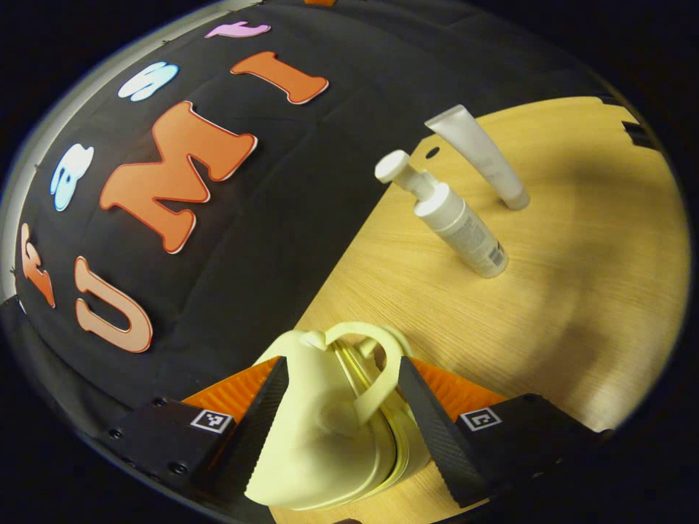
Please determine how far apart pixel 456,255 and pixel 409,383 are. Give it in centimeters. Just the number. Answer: 32
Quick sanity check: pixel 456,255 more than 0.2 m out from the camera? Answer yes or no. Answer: yes
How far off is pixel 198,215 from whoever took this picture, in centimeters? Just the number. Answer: 49
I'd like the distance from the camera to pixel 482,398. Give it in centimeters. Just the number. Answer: 8
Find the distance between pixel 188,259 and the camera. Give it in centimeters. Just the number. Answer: 49
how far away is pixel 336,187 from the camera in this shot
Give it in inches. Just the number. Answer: 25
